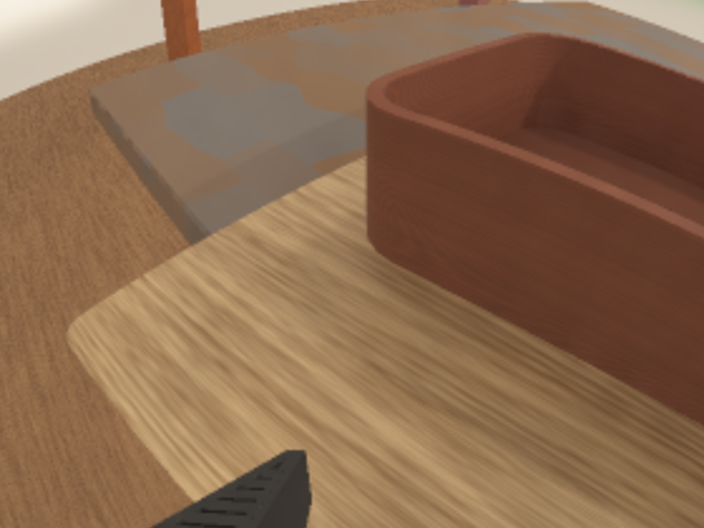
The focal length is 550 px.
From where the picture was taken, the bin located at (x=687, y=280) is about 0.136 meters away.
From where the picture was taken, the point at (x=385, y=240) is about 0.224 meters away.
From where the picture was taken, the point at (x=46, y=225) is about 1.987 meters away.
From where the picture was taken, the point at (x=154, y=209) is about 1.986 meters away.
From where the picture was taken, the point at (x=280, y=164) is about 0.304 meters away.
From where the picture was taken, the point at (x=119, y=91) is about 0.441 meters away.
